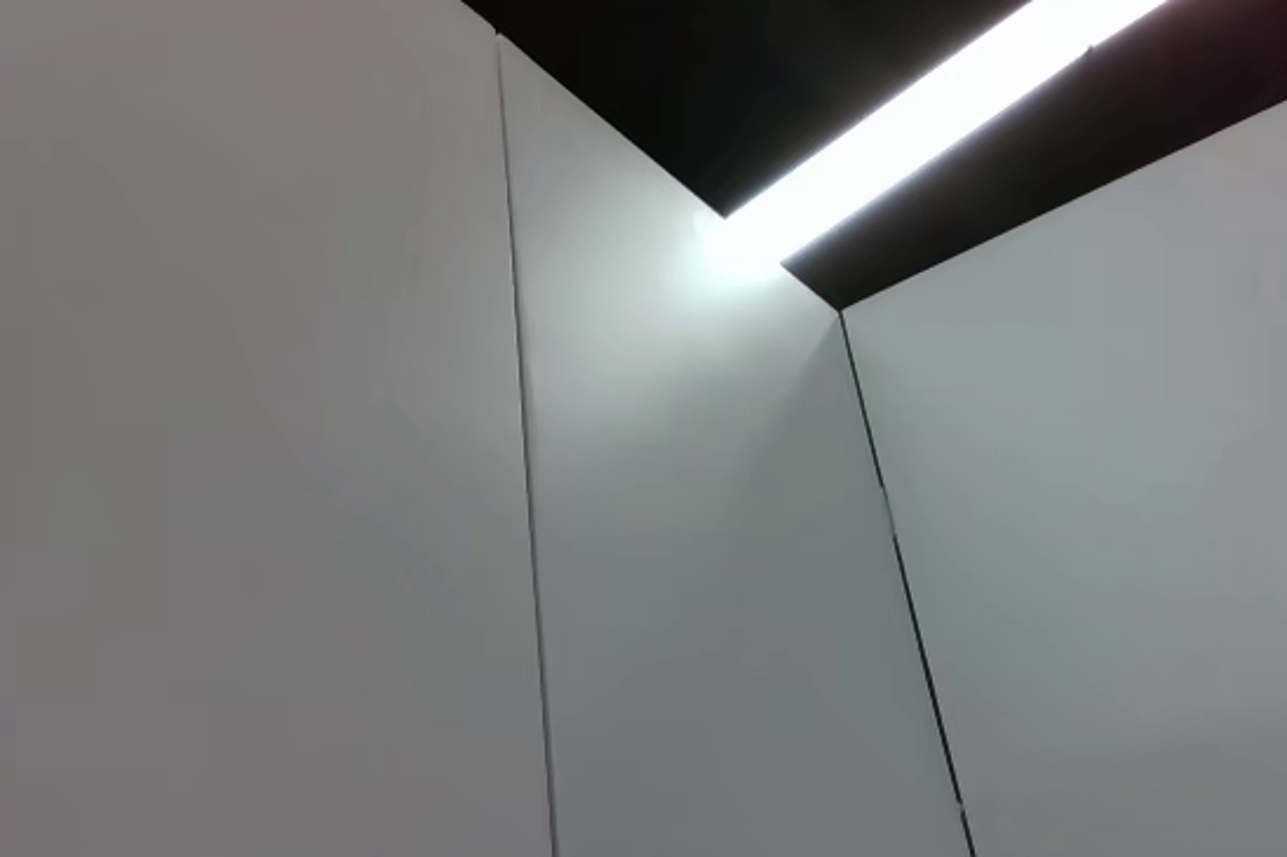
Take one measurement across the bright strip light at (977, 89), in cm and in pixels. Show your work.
Real size ≈ 12.6 cm
Edges: (954, 55), (995, 116)
Size in pixels = sqrt((995 - 954)^2 + (116 - 55)^2) = 73 px
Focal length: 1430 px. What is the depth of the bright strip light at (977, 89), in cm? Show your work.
Distance = focal length * real size / size in pixels = 1430 * 12.6 / 73 = 246.8 cm
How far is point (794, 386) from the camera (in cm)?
107.8
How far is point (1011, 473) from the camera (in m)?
1.05
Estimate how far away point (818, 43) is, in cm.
295.9
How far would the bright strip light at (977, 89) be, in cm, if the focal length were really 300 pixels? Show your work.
Distance = focal length * real size / size in pixels = 300 * 12.6 / 73 = 51.8 cm
